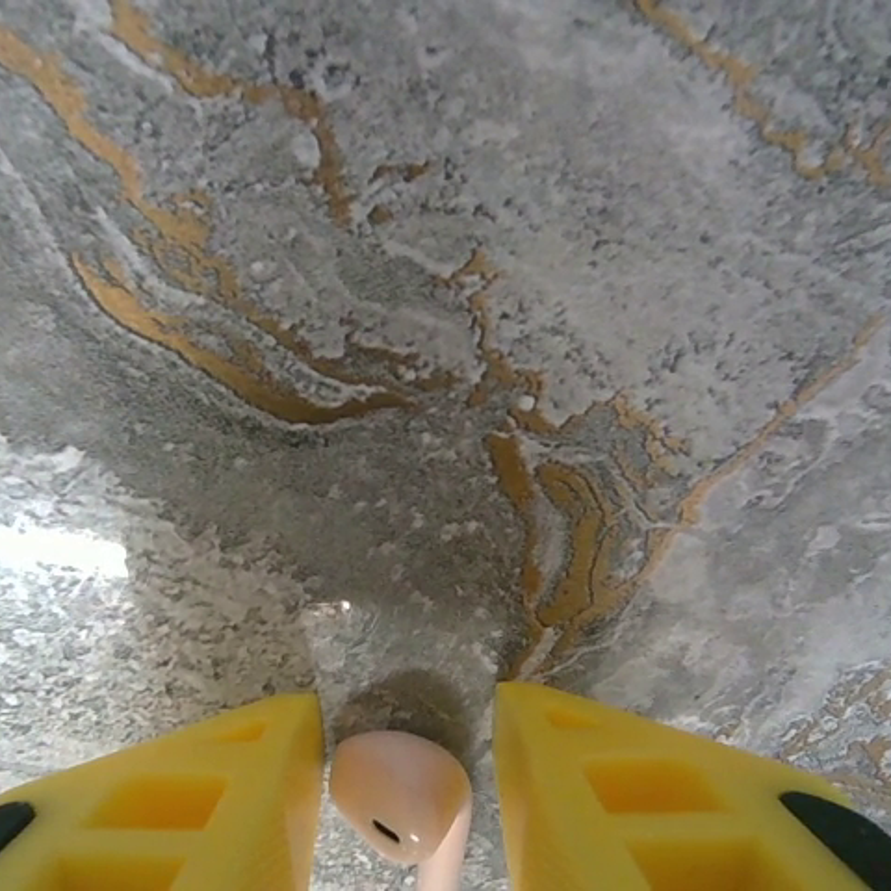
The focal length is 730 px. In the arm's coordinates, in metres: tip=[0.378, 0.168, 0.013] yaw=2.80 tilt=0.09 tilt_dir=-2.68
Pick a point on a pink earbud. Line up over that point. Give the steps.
Pink earbud: at (400, 799)
Going straight down, the gripper lands at: (406, 720)
Gap right in the image ~ -0.001 m
Gap up in the image ~ -0.003 m
Image right, in the arm's axes = (cos(yaw), sin(yaw)) = (cos(2.80), sin(2.80)) = (-0.942, 0.335)
Image up, in the arm's axes = (-sin(yaw), cos(yaw)) = (-0.335, -0.942)
Move = gap right * image right + gap up * image up = -0.001 * (-0.942, 0.335) + (-0.003) * (-0.335, -0.942) = (0.002, 0.002) m
New position = tip + move = (0.378, 0.168) + (0.002, 0.002) = (0.380, 0.170) m
Length of the move = sqrt(0.002**2 + 0.002**2) = 0.003 m
Lined up to begin with (within 0.02 m)? 0.003 < 0.02, so yes
